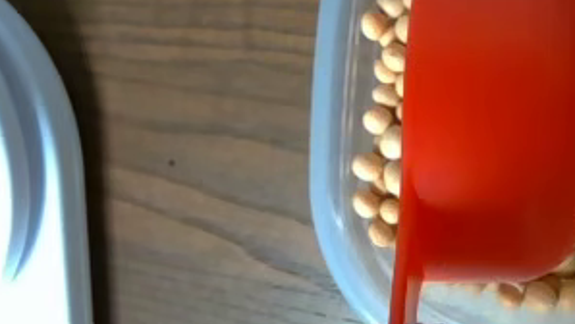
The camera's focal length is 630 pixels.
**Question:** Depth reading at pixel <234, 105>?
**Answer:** 0.230 m

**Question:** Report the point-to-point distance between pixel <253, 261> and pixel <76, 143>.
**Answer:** 0.084 m

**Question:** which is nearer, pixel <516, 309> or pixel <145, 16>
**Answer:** pixel <516, 309>

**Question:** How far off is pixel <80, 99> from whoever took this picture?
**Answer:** 0.267 m

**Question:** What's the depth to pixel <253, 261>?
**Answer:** 0.238 m

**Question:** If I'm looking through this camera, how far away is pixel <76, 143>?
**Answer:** 0.257 m

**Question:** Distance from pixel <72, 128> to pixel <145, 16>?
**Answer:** 0.052 m

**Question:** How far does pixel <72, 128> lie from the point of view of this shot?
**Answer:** 0.256 m

